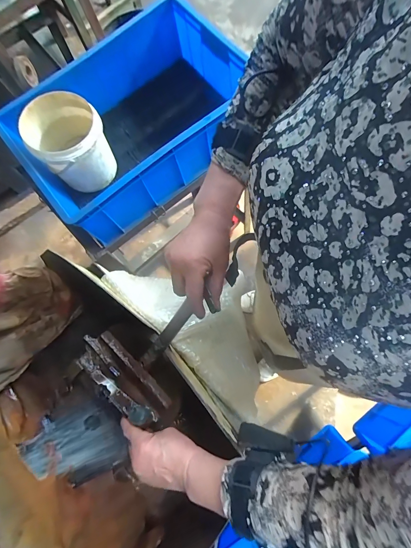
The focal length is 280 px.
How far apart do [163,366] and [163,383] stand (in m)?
0.031

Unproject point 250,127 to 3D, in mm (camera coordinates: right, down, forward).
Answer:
(54, -172, 343)

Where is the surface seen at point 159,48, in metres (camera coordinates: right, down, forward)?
(-0.117, -0.593, 0.797)

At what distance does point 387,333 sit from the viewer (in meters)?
0.160

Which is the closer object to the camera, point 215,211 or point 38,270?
point 215,211

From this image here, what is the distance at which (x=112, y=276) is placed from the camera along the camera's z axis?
1.894 ft

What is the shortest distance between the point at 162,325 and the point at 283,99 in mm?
396

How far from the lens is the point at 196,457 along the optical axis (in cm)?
35.0

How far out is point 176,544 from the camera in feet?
1.286

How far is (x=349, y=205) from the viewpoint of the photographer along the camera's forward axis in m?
0.178

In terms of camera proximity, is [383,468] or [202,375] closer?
[383,468]

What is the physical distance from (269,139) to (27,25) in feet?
6.399

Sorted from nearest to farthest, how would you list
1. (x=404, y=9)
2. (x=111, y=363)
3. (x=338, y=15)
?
(x=404, y=9), (x=338, y=15), (x=111, y=363)

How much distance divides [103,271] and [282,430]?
3.291 feet

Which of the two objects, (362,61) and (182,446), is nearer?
(362,61)

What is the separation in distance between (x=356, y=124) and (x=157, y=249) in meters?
1.058

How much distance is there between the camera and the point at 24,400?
0.490 metres

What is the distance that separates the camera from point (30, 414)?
48.2 cm

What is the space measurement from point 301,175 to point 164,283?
1.742 ft

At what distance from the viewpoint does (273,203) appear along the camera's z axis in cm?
22.5

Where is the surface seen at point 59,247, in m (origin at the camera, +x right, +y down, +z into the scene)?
(-0.722, -0.122, 1.464)

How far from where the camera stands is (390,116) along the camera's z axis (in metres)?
0.157

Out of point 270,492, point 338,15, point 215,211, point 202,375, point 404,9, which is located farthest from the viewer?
point 202,375
